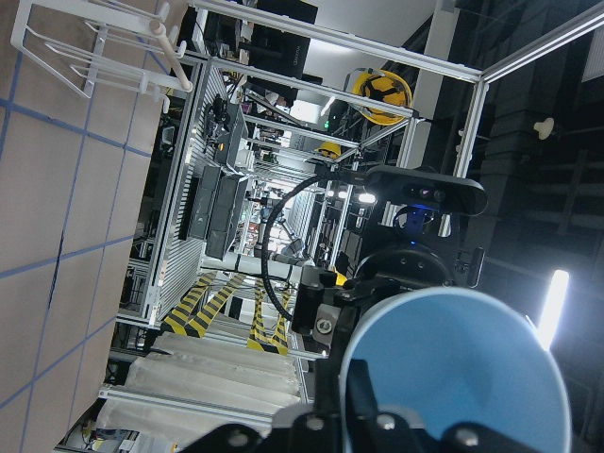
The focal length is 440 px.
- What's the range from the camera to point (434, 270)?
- Its depth is about 28.9 centimetres.
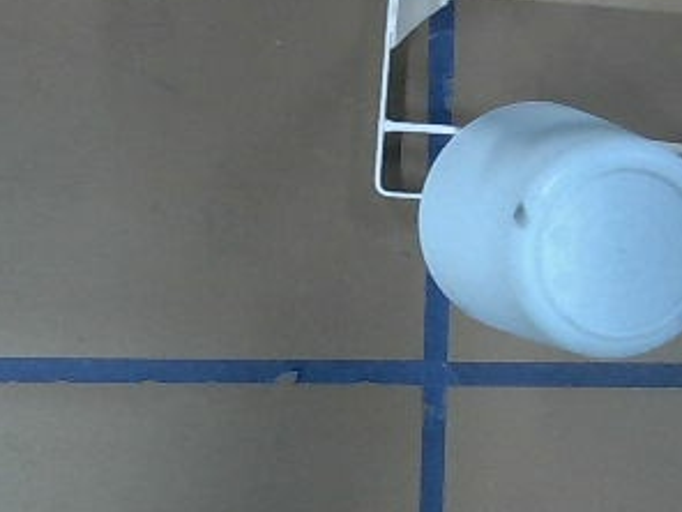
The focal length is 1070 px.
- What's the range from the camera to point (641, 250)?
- Its depth is about 27.2 centimetres.
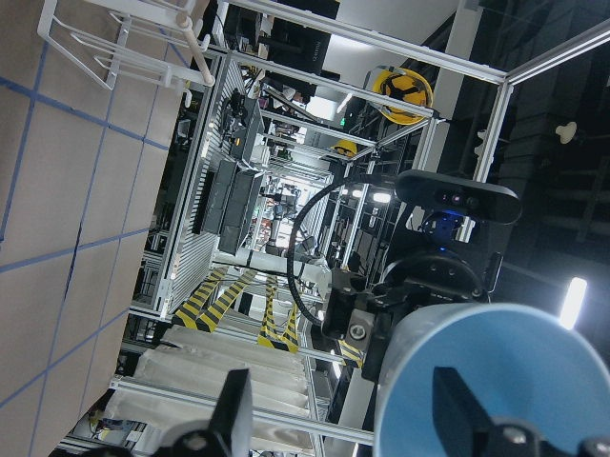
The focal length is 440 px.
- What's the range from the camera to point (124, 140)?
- Its depth is about 92.9 centimetres.
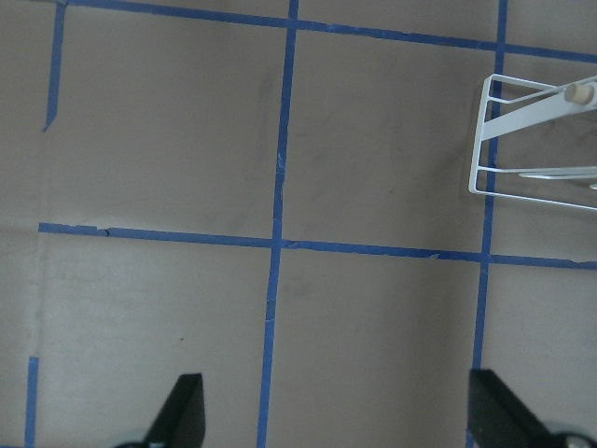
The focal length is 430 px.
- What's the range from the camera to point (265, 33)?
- Its depth is about 46.7 centimetres.
